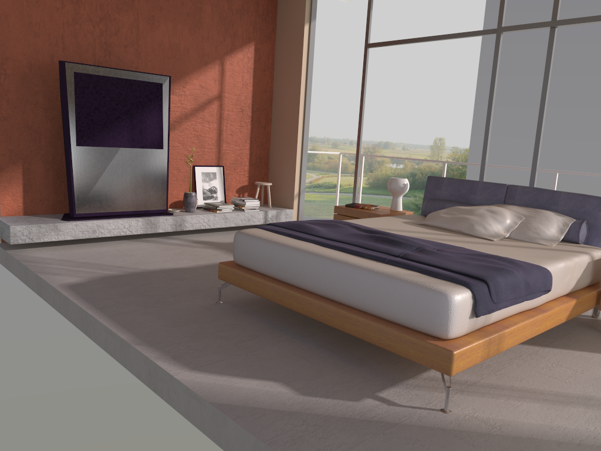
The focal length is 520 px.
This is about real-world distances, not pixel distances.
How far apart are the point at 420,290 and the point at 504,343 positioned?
61 centimetres

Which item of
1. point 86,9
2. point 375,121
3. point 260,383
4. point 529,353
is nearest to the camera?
point 260,383

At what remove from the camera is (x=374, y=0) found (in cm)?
2298

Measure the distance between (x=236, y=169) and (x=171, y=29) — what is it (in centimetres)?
196

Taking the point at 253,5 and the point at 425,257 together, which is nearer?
the point at 425,257

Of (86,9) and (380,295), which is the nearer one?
(380,295)

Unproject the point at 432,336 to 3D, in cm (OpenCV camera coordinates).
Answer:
(66, 56, 261)

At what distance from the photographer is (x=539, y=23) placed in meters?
4.75

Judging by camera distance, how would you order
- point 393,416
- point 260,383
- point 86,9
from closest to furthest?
point 393,416 < point 260,383 < point 86,9

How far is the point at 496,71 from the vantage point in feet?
16.6

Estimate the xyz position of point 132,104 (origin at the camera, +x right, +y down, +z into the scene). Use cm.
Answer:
(-181, -131, 563)

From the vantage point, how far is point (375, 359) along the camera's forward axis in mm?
3037

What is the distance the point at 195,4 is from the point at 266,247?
4202 mm

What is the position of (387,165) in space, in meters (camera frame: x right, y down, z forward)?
(4.03, -2.77, 24.21)

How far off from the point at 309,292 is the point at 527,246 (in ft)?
5.62

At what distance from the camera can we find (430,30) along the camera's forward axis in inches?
918

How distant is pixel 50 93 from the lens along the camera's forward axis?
5437 mm

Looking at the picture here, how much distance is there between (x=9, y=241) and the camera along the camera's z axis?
193 inches

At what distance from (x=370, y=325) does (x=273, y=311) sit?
1129mm

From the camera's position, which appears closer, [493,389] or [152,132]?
[493,389]

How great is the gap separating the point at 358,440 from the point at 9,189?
4.66 meters

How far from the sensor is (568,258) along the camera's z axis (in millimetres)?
3485

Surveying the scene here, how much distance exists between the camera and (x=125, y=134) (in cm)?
560
